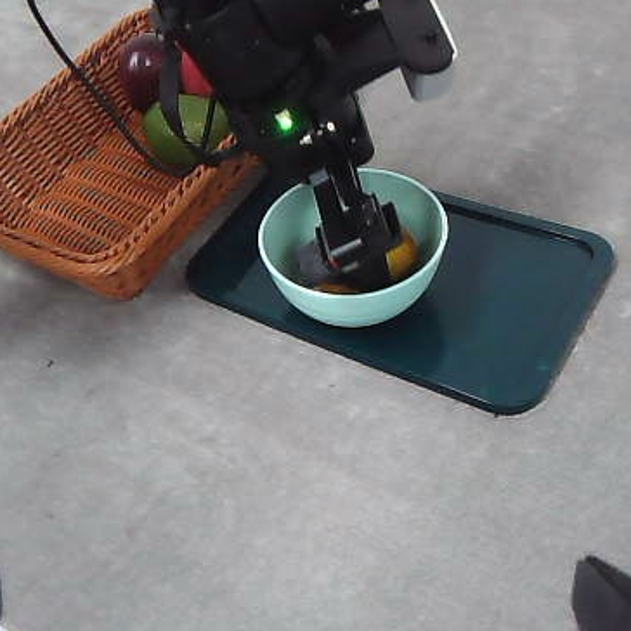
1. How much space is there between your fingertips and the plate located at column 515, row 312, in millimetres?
I estimate 423 millimetres.
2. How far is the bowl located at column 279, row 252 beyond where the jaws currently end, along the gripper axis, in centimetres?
About 41.1 centimetres along the axis.
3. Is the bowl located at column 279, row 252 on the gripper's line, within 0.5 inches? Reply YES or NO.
NO
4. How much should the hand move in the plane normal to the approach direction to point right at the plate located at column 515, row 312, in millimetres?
You'd move 150 millimetres right and 62 millimetres down.
